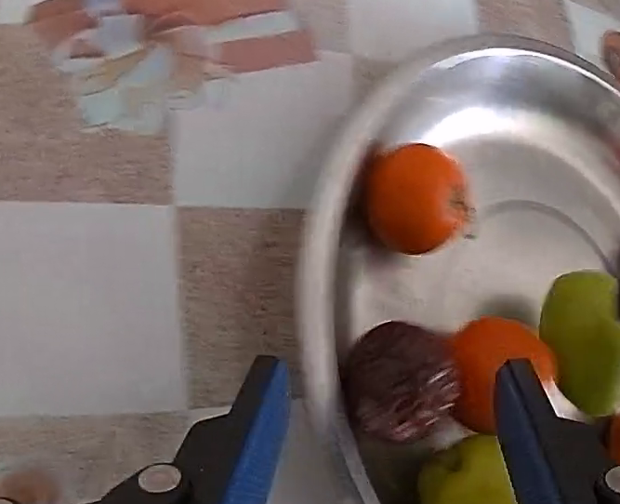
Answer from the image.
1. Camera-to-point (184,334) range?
Roughly 16.5 centimetres.
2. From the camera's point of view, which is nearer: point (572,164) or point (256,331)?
Point (256,331).
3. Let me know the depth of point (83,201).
I'd estimate 16.2 centimetres.
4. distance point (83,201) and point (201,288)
Best guess: 4.5 centimetres.
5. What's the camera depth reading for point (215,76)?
It's 18.6 centimetres away.
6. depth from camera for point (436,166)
Estimated at 17.4 centimetres.
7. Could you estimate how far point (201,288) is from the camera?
I'd estimate 17.0 centimetres.
